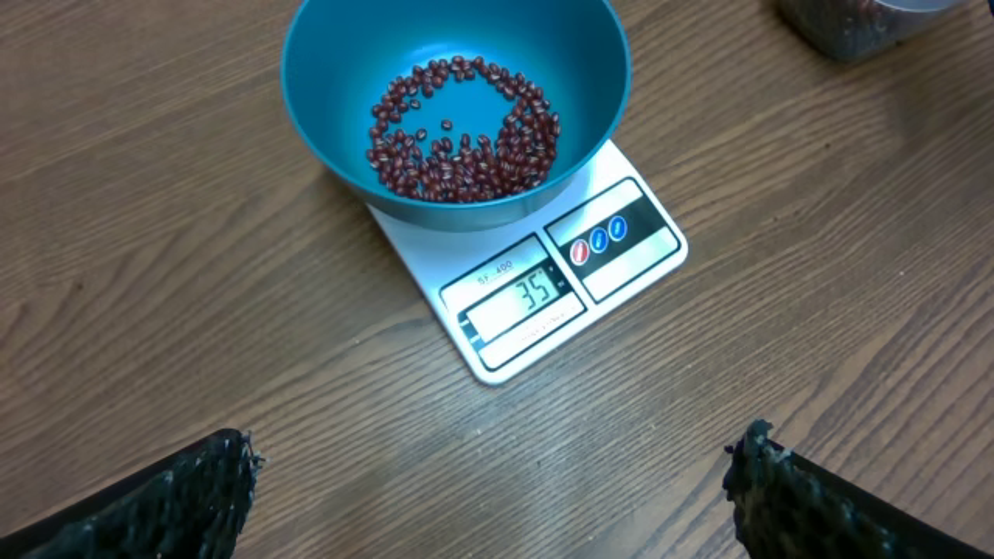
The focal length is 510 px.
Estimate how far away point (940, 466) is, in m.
0.282
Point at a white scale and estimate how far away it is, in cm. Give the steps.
Pixel: (522, 280)
Opposite edges: (429, 300), (635, 170)
Span in the image = sqrt((635 - 429)^2 + (300 - 170)^2) = 244 px
Physical span ≈ 15.1 cm
Distance from the camera = focal length * physical span / span in the image = 510 * 15.1 / 244 = 31.6 cm
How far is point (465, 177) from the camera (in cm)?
28.6
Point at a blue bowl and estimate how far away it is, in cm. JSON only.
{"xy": [361, 41], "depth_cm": 28.3}
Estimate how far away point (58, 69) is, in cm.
36.0
